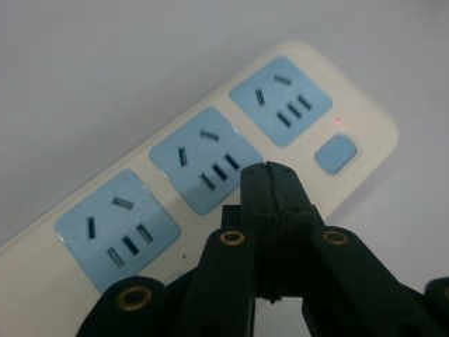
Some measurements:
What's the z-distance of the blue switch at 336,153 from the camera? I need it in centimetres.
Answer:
around 12.5cm
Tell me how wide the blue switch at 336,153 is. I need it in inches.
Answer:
around 0.5in
